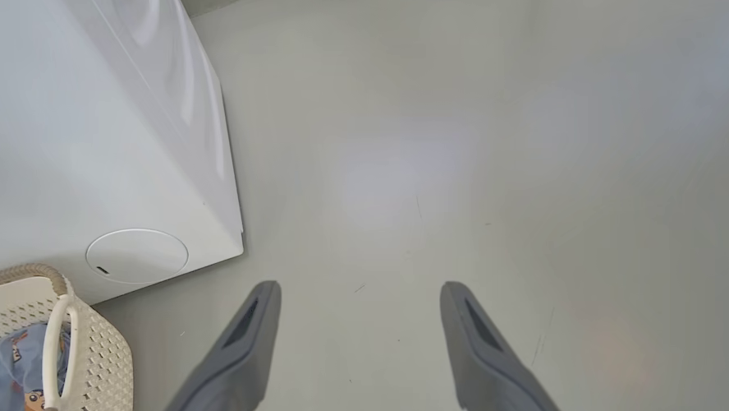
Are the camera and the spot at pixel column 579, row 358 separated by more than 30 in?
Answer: No.
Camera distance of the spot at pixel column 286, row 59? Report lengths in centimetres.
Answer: 79.1 cm.
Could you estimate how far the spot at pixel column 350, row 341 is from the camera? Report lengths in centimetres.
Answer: 43.1 cm.
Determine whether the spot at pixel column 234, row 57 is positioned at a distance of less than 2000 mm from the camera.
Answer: Yes.
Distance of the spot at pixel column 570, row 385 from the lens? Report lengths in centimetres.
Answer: 37.4 cm.
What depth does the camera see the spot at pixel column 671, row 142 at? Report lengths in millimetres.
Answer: 526 mm.
